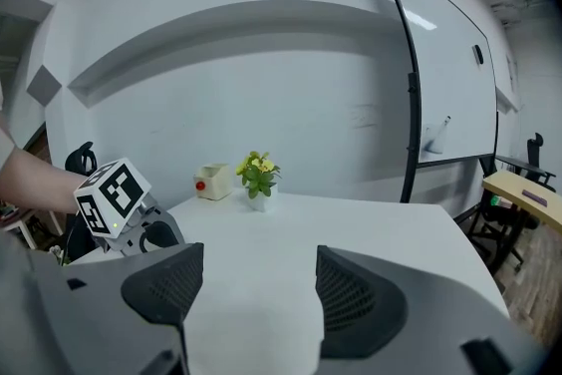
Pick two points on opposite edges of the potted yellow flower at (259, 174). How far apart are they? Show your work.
True size ≈ 14.5 cm
Opposite edges: (250, 153), (272, 203)
Size in pixels = √((272 - 250)² + (203 - 153)²) = 55 px
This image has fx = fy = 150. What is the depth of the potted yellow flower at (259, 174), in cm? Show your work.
Distance = focal length · true size / size in pixels = 150 · 14.5 / 55 = 39.5 cm
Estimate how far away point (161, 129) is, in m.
0.66
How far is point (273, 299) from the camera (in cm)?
17.2
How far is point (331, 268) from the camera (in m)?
0.07
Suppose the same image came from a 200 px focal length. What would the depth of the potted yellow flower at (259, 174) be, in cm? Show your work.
Distance = focal length · true size / size in pixels = 200 · 14.5 / 55 = 52.7 cm
